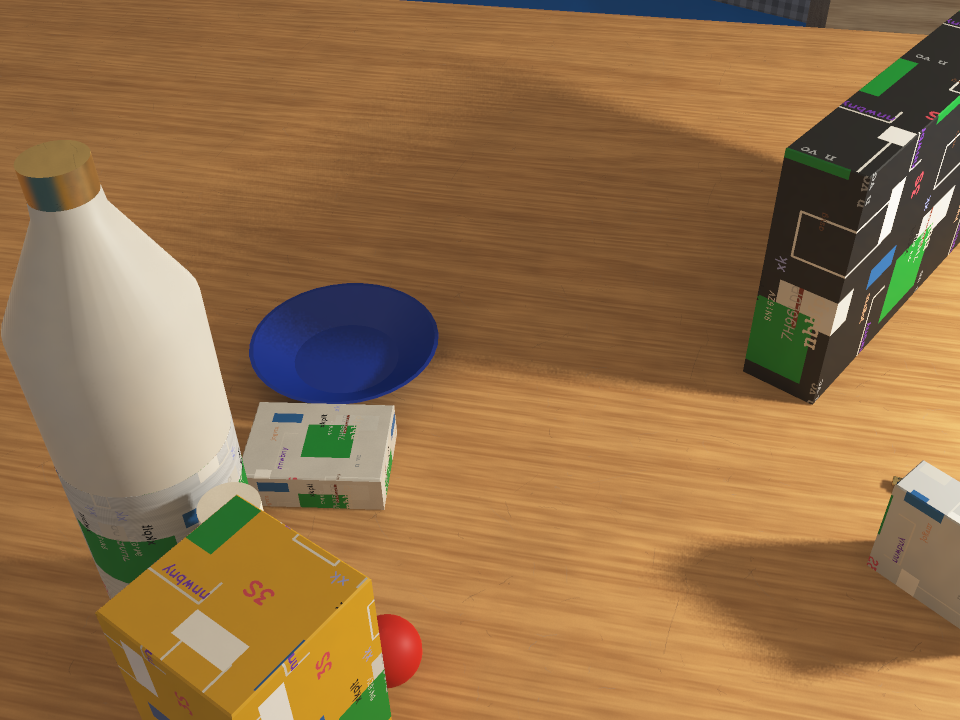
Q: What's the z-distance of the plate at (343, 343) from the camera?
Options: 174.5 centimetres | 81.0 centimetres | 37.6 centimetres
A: 81.0 centimetres
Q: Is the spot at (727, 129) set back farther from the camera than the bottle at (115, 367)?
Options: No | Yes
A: Yes
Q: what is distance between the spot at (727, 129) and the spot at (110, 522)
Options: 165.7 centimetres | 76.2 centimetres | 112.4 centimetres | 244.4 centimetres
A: 76.2 centimetres
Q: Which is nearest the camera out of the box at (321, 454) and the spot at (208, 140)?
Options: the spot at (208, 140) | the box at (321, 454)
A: the box at (321, 454)
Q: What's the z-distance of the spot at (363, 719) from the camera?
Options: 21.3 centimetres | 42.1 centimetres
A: 42.1 centimetres
